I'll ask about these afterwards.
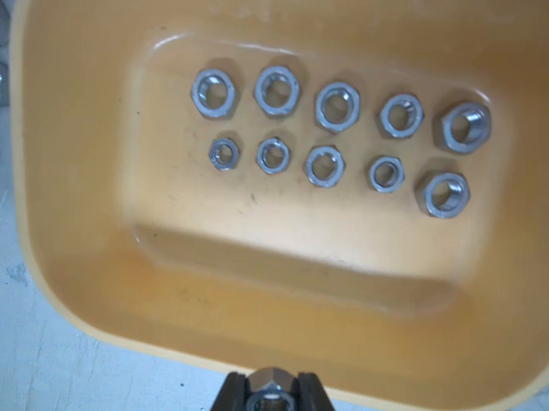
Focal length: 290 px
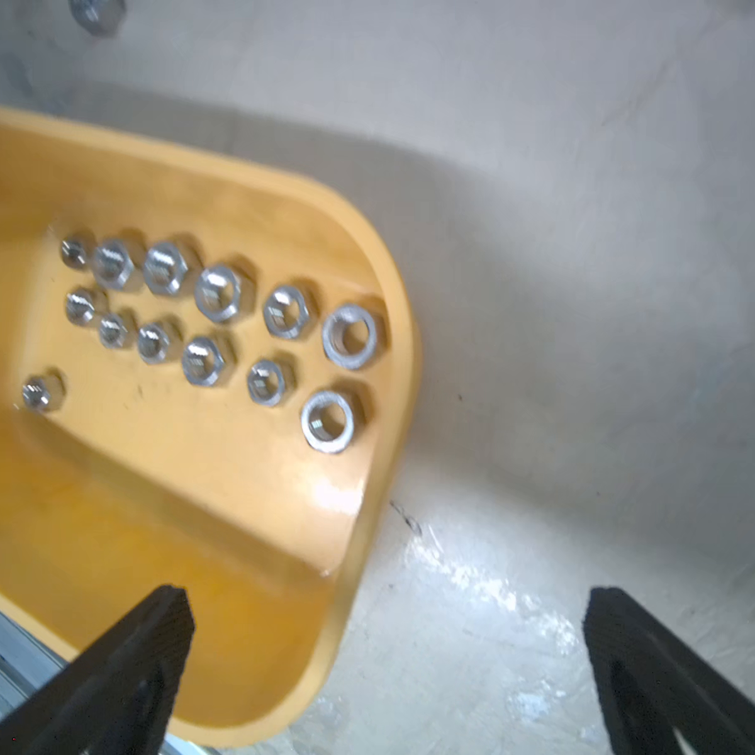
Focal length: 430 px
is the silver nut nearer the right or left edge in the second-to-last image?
Right.

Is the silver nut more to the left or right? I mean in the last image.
Left.

